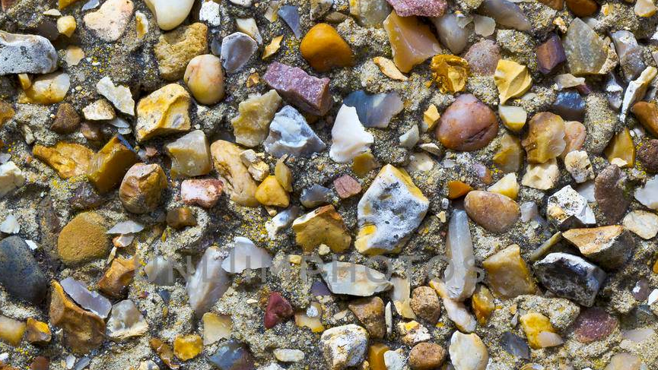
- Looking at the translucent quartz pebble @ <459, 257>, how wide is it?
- About 0.7 cm
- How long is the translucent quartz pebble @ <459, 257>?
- About 2.2 cm
